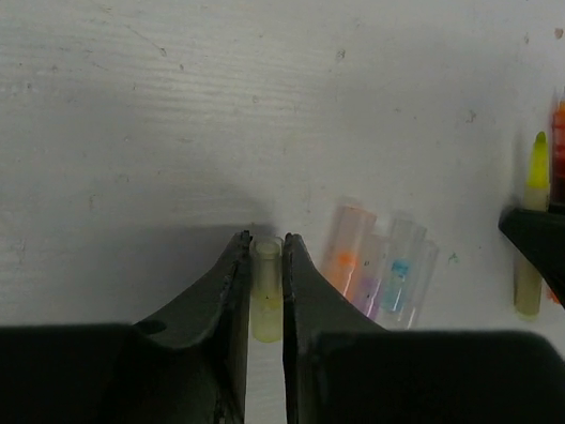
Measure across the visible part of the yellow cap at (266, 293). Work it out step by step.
Real span ≈ 3.8 cm
Endpoints: (266, 236), (266, 343)
Apparent span = 343 - 236 = 107 px
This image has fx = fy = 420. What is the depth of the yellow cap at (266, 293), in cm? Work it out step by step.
Depth = focal length × real span / apparent span = 420 × 3.8 / 107 = 14.9 cm
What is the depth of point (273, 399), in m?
0.170
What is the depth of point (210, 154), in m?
0.143
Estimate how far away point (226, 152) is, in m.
0.145
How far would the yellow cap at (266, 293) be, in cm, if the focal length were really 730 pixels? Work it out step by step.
Depth = focal length × real span / apparent span = 730 × 3.8 / 107 = 25.9 cm
